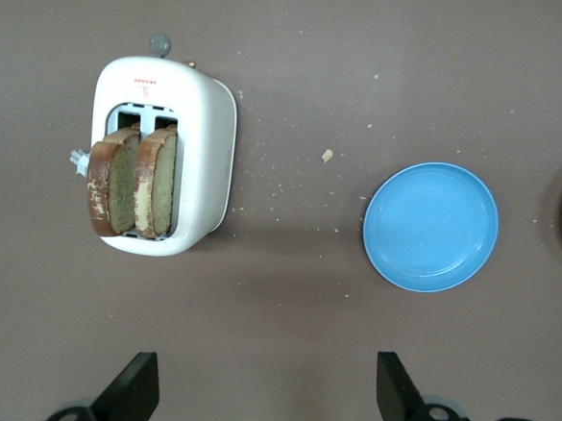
> Tell me the horizontal and vertical moves to align the end effector with the brown slice at [112, 155]. Use centimeters. Use signs: + is right and up.
[-16.1, +10.6]
> How far to go forward till I'm level with the brown slice at [112, 155]? Use centimeters.
19.7
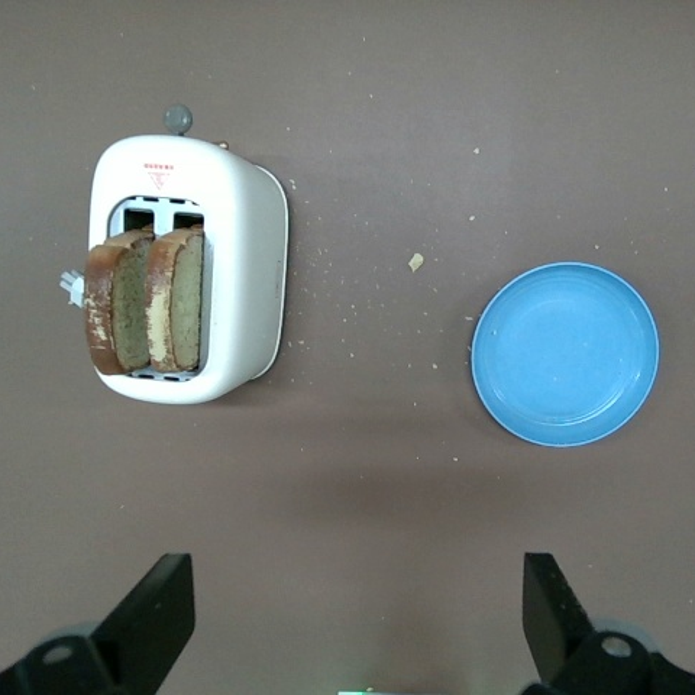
> Tell me the horizontal and vertical moves to align the end effector with the grey knob at [177, 119]. Use centimeters. Count right and up as positive.
[-16.9, +22.8]
> How far to go forward till I'm level with the grey knob at [177, 119]? Use centimeters.
31.3
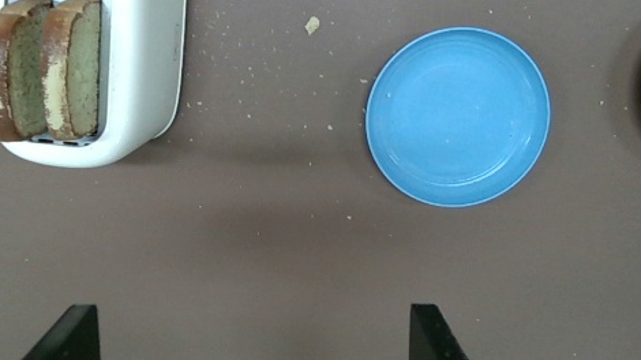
> Tell me the horizontal and vertical moves to align the end effector with the brown slice at [14, 29]. Use centimeters. Positive means right and up.
[-18.8, +10.6]
> How far to go forward till I'm level with the brown slice at [14, 29]? Use centimeters.
22.2
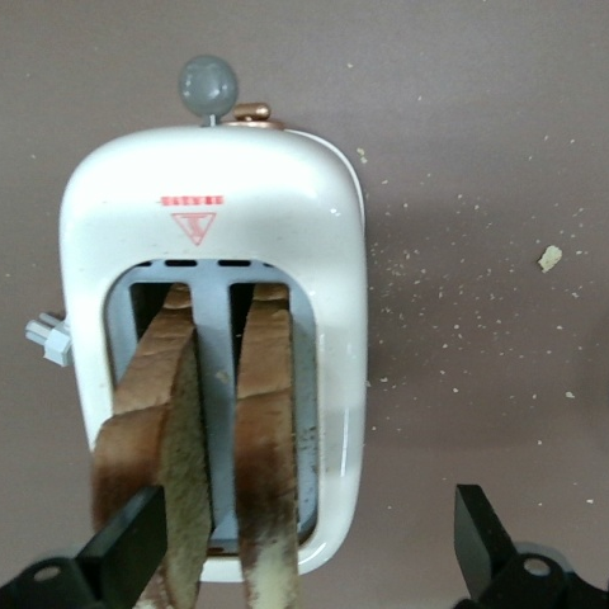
> Tell me the horizontal and vertical moves to align the end effector with the grey knob at [207, 83]. Use centimeters. Count right and up as positive.
[-4.4, +14.9]
> How far to go forward till I'm level with the grey knob at [207, 83]? Use centimeters.
4.2
